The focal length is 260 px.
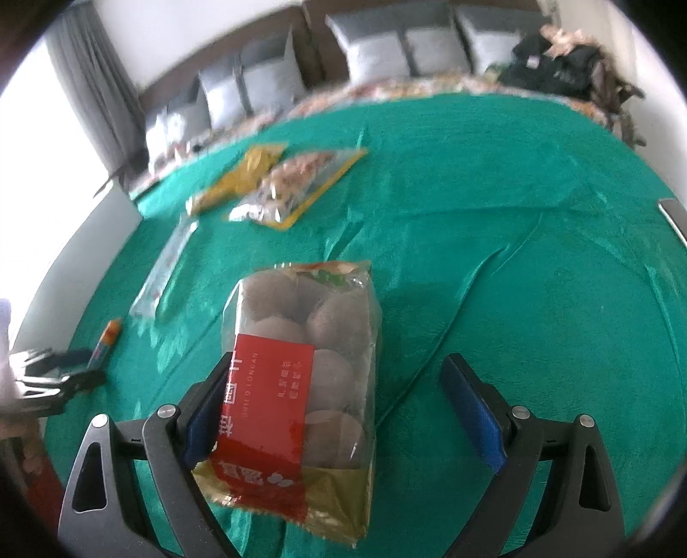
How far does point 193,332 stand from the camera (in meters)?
0.18

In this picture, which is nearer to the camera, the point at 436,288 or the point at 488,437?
the point at 488,437

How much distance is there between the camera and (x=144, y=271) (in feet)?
0.89

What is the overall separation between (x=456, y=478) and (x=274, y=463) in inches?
3.02

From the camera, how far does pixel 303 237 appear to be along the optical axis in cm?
20.7

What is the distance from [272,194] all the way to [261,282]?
14.4cm

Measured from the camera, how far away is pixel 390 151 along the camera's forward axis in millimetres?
264

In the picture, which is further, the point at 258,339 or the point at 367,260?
the point at 367,260

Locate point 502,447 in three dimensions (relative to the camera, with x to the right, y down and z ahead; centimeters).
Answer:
(4.6, 4.6, 5.4)

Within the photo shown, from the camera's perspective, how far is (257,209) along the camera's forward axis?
22.2cm

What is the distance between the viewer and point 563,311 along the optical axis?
10.9 centimetres

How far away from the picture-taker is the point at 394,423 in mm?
107

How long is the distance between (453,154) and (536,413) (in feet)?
0.79

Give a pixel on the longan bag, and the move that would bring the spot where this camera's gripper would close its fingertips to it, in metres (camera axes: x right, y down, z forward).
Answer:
(305, 365), offset (-0.013, -0.009, -0.042)

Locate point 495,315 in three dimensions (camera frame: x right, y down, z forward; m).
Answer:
(0.083, 0.017, 0.123)

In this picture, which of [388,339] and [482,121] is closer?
[388,339]

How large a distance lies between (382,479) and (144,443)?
0.09 metres

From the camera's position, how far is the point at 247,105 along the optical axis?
3.318 feet
